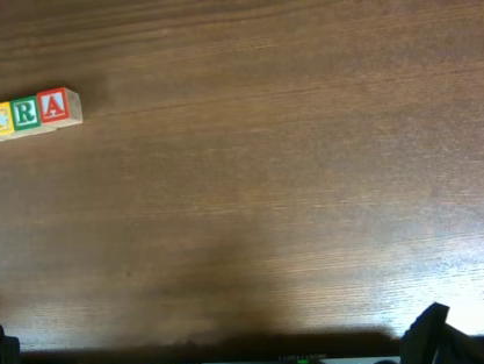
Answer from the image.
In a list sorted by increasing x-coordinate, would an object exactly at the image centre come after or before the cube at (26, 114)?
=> After
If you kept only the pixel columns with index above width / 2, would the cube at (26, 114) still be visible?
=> No
